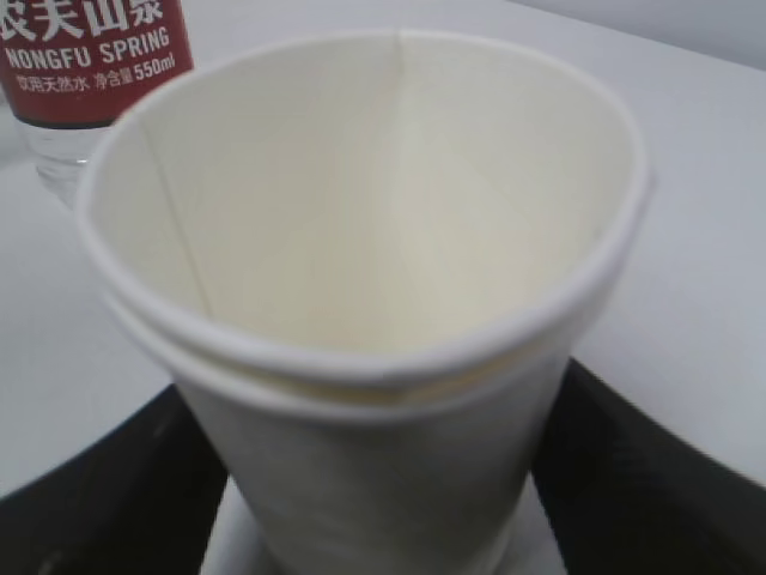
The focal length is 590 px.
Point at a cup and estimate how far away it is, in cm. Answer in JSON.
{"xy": [365, 234], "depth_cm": 12.6}
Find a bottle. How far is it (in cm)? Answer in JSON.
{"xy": [78, 59], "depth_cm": 17.9}
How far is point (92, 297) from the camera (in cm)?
18.1
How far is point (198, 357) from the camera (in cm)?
6.0
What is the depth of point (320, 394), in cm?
5.9
